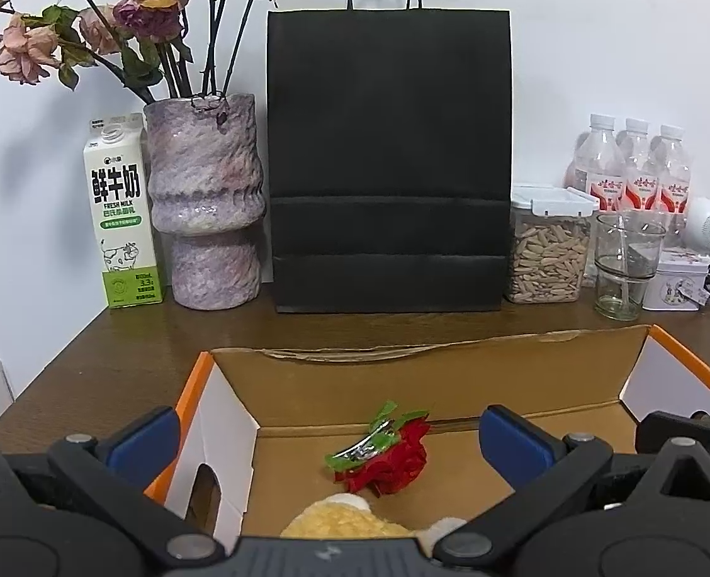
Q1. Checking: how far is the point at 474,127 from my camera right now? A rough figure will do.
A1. ~0.45 metres.

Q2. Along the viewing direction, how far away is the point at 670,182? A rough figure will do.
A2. ~0.52 metres.

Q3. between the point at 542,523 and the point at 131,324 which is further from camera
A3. The point at 131,324.

